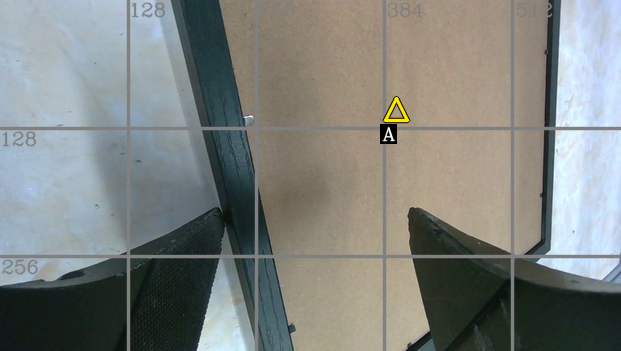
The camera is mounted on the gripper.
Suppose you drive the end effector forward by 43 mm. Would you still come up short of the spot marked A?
Yes
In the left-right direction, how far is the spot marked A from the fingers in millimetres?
right: 52
